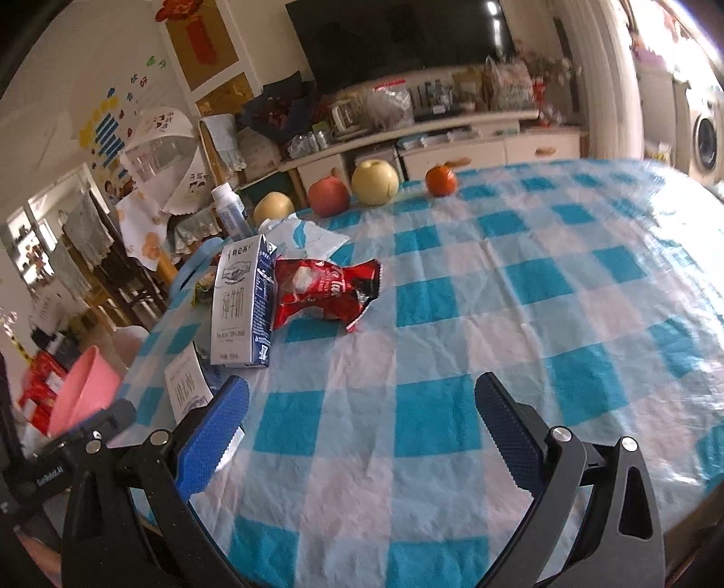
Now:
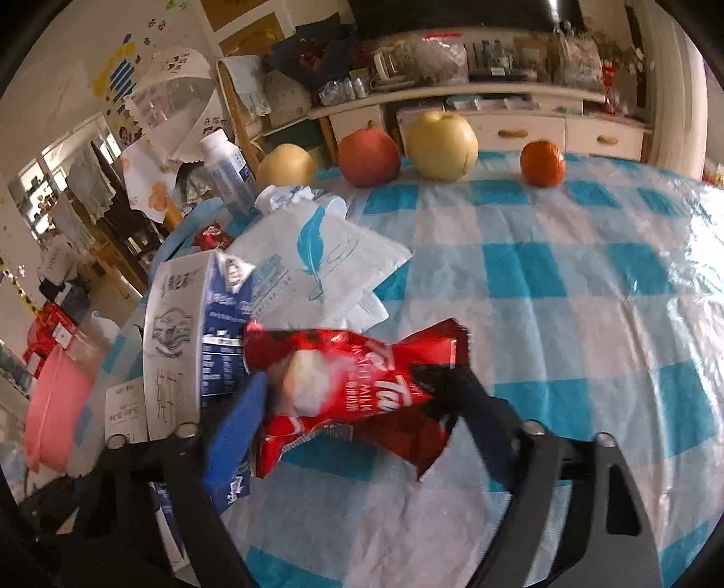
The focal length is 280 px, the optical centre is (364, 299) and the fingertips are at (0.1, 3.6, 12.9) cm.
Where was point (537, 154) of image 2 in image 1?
[434, 175]
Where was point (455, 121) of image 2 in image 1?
[380, 165]
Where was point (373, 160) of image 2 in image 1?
[330, 200]
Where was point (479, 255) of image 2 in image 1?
[392, 238]
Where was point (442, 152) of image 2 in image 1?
[372, 187]
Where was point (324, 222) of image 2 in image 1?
[305, 226]
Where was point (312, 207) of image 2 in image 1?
[299, 221]
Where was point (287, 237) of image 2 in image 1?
[288, 233]
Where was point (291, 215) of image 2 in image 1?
[288, 224]
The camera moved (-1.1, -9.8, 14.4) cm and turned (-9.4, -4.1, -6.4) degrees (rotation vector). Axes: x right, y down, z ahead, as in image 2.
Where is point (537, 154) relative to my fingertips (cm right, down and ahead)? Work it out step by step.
Match in image 1: (434, 175)
Lens distortion: too large to triangulate
Depth ≈ 21.1 cm
Right of the camera ≈ 17.3 cm
Down from the camera ≈ -14.5 cm
Offset = (right, down, depth) - fingertips = (17.3, -14.5, 21.1) - (0.1, 3.6, 12.9) = (17.2, -18.1, 8.2) cm
Between the fingers? no
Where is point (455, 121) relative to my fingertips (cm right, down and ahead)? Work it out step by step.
Match in image 1: (380, 165)
Lens distortion: too large to triangulate
Depth ≈ 23.2 cm
Right of the camera ≈ 9.4 cm
Down from the camera ≈ -18.2 cm
Offset = (right, down, depth) - fingertips = (9.4, -18.2, 23.2) - (0.1, 3.6, 12.9) = (9.3, -21.8, 10.3) cm
Between the fingers? no
